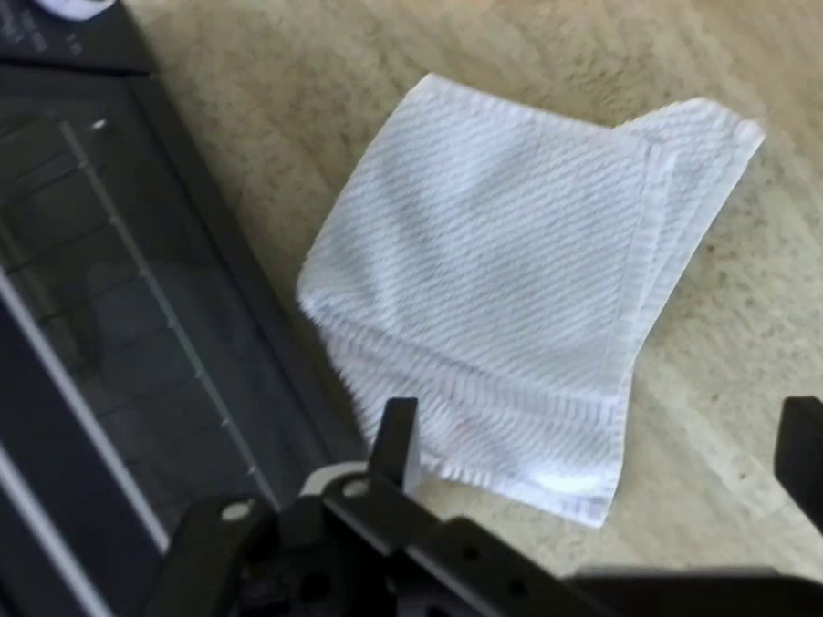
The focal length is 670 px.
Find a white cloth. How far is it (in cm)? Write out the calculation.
Pixel: (521, 217)
Opposite edges: (424, 464), (567, 119)
Size in the image = √((567 − 424)² + (464 − 119)²) = 373 px
Real size ≈ 19.1 cm
Depth = focal length × real size ÷ size in the image = 670 × 19.1 ÷ 373 = 34.3 cm
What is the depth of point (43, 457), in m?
0.164
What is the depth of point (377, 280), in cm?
32.8
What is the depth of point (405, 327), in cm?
33.3
